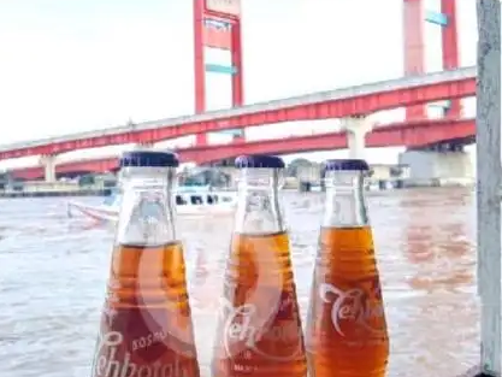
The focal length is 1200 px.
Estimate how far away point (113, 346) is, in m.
0.631
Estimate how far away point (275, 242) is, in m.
0.651
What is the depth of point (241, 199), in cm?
65.4
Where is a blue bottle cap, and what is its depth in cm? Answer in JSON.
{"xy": [148, 159], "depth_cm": 63.1}
